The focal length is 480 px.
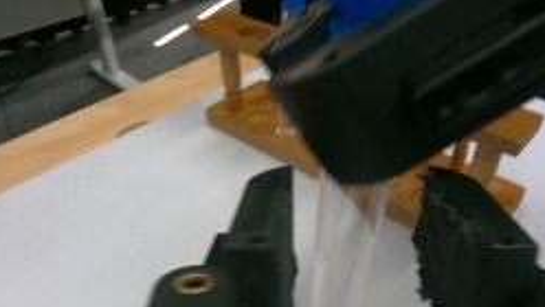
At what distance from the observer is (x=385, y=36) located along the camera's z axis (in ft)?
0.226

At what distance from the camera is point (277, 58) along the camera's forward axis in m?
0.091

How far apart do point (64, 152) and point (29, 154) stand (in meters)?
0.029

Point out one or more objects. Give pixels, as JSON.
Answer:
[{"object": "test tube", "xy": [339, 279]}]

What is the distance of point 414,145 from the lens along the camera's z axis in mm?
79

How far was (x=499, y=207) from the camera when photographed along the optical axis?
81mm

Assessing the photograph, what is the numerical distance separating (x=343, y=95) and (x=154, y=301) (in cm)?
4.1

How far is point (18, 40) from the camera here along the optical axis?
6.670ft

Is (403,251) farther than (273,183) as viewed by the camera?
Yes

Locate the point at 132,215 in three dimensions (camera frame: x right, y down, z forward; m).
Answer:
(-0.091, 0.042, 0.321)

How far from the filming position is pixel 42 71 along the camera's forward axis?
192.6 centimetres

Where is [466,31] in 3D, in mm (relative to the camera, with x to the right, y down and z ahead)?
(29, -18, 69)

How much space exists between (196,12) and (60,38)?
2.022 feet

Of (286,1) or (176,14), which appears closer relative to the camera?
(286,1)

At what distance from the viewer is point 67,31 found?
7.020 feet

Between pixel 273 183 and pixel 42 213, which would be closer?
pixel 273 183

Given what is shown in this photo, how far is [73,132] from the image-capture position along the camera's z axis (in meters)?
0.444

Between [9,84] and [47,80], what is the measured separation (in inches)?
4.97
